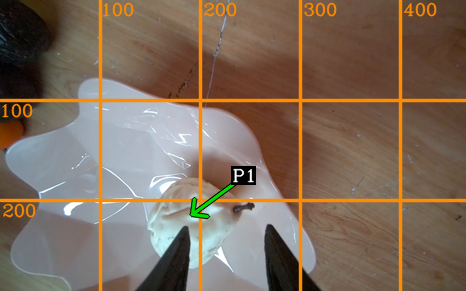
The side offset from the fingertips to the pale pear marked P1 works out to 24 mm to the left.
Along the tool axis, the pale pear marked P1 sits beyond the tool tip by 23 mm.
